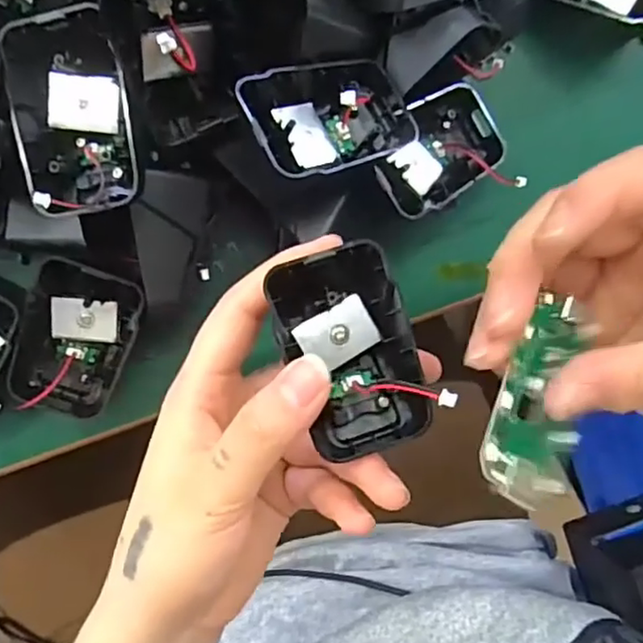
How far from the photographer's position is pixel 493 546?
41.8cm

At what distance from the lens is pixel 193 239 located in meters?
0.27

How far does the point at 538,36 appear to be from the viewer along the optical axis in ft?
1.04

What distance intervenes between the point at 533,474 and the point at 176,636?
14.0 centimetres

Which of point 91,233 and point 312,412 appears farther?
point 91,233

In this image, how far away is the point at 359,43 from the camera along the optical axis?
0.26 m

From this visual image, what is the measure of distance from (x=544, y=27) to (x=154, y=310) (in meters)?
0.24

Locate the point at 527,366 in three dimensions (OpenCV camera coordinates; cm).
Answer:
(6.1, 1.3, 18.7)

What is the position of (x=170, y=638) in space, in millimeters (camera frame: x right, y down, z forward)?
(-54, 113, 224)

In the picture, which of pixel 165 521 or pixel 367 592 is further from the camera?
pixel 367 592

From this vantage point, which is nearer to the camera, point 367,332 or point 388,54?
point 367,332

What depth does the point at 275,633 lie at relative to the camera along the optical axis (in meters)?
0.35

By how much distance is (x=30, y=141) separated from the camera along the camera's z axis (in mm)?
239

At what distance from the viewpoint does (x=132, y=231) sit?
255 mm

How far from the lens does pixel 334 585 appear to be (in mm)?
375

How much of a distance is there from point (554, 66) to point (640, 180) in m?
0.19

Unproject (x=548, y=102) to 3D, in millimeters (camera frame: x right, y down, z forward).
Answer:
(116, -112, 322)

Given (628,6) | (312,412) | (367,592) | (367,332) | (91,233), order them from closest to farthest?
(312,412) → (367,332) → (91,233) → (628,6) → (367,592)

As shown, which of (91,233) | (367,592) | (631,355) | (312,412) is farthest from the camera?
(367,592)

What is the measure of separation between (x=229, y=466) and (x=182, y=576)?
42mm

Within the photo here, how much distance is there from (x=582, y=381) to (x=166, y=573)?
144 mm

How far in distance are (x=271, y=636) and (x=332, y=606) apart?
3.8cm

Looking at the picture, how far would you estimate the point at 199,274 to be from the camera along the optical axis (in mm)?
276
